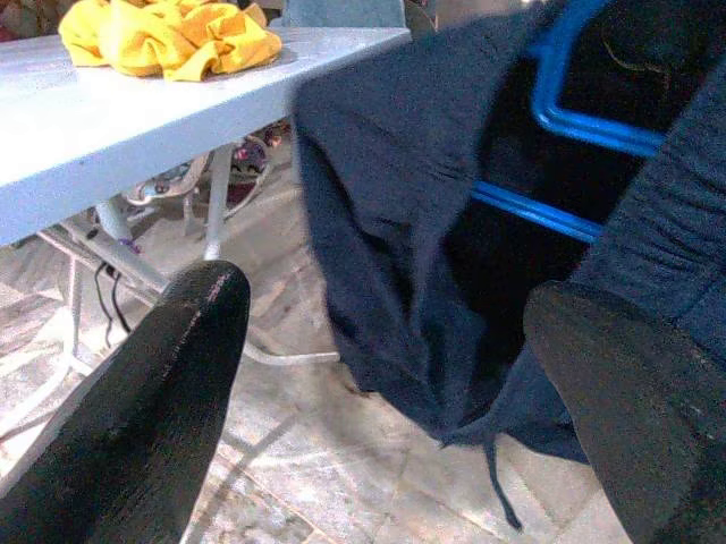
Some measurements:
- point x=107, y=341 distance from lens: 1110 mm
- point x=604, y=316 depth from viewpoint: 78 mm
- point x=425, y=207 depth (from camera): 211 mm
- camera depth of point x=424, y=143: 190 mm
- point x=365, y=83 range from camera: 211 mm
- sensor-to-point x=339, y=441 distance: 904 mm
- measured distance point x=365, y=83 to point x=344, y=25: 1056 mm
